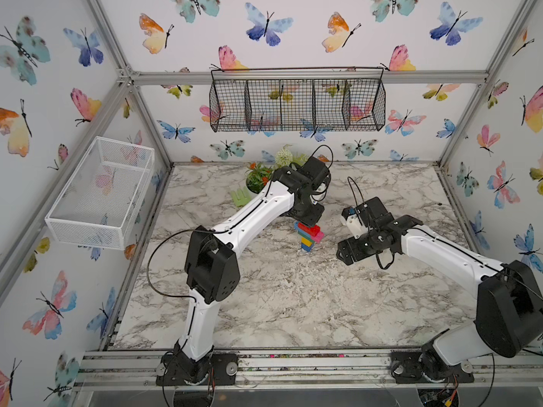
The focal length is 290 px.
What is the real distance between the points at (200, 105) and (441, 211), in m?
0.976
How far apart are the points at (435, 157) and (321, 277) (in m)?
0.759
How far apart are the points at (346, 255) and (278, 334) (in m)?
0.297
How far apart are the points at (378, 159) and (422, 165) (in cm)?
18.1
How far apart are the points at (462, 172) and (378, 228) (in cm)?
67.9
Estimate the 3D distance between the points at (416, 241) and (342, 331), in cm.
39.4
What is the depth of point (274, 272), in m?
0.927
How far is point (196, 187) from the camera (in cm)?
115.7
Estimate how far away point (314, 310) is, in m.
0.853
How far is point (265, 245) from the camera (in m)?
0.992
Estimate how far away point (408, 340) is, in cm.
80.5
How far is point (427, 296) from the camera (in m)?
0.882
